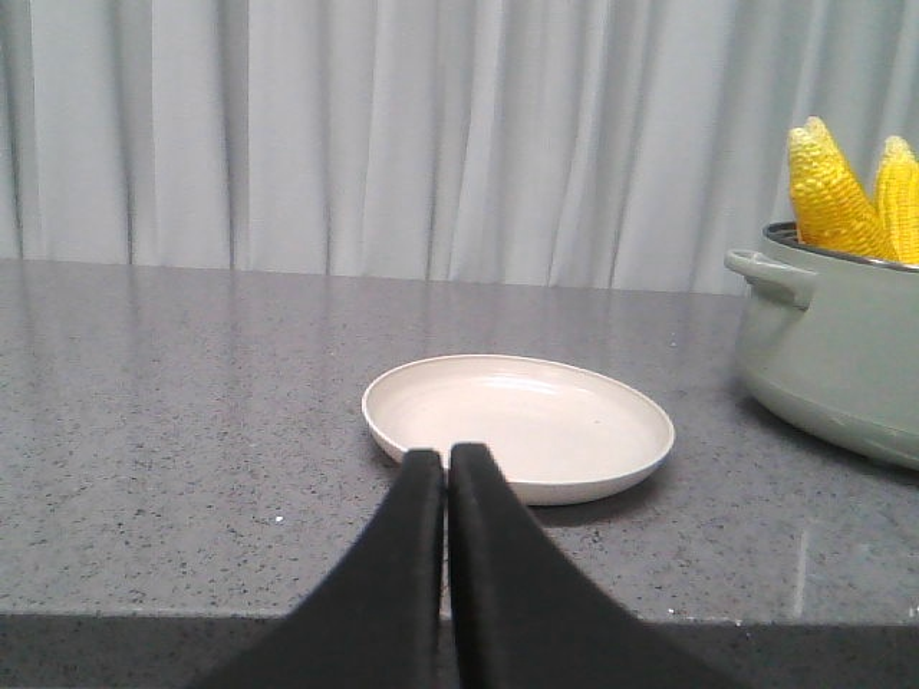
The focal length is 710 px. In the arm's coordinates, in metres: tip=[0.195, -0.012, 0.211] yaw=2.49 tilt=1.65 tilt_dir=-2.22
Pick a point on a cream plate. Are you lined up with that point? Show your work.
Cream plate: pixel (517, 422)
Going straight down, the gripper lands: below the picture
Gap right in the picture: about 0.063 m
Gap up in the picture: about 0.331 m
Picture right, in the arm's axes = (cos(yaw), sin(yaw)) = (cos(2.49), sin(2.49)) = (-0.795, 0.606)
Picture up, in the arm's axes = (-sin(yaw), cos(yaw)) = (-0.606, -0.795)
Move = gap right * picture right + gap up * picture up = 0.063 * (-0.795, 0.606) + 0.331 * (-0.606, -0.795) = (-0.251, -0.225) m
New position = tip + move = (0.195, -0.012) + (-0.251, -0.225) = (-0.056, -0.237) m
Length of the move = sqrt((-0.251)^2 + (-0.225)^2) = 0.337 m
Lined up (within 0.02 m)? 0.337 >= 0.02, so no
